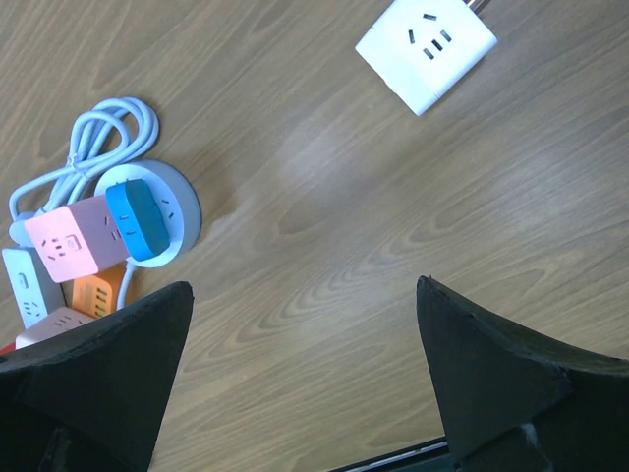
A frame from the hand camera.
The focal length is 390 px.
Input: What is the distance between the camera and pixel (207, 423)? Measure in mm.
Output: The distance between the lens and pixel (207, 423) is 462 mm.
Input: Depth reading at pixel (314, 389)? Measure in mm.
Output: The camera sees pixel (314, 389) at a depth of 403 mm.
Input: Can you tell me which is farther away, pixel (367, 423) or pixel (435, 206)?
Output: Seen from the camera, of pixel (367, 423) and pixel (435, 206) the further one is pixel (367, 423).
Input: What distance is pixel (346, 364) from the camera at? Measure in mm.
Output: Looking through the camera, pixel (346, 364) is about 382 mm away.
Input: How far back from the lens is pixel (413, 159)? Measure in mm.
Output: From the viewpoint of this photo, pixel (413, 159) is 304 mm away.
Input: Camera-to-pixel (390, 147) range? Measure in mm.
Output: The range from the camera to pixel (390, 147) is 306 mm.
